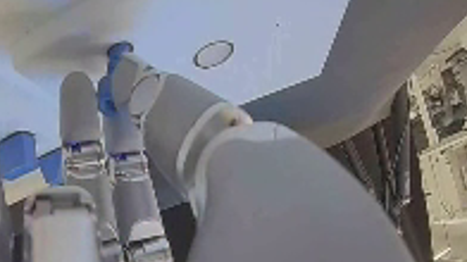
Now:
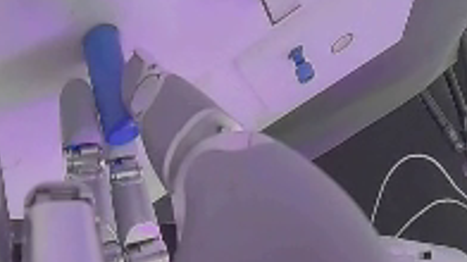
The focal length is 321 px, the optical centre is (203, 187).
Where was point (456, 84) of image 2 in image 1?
[383, 140]
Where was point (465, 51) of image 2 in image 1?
[398, 108]
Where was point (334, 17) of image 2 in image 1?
[192, 5]
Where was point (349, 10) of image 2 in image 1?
out of view
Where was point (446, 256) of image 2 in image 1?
out of view
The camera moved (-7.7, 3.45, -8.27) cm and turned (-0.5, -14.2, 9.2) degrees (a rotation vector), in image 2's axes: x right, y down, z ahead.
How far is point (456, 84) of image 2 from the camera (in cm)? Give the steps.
Same point in image 1: (383, 140)
Lens distortion: too large to triangulate
Depth by eye: about 64.0 cm
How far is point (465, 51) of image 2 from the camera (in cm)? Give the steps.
Same point in image 1: (398, 108)
Lens distortion: too large to triangulate
Depth by eye: about 55.1 cm
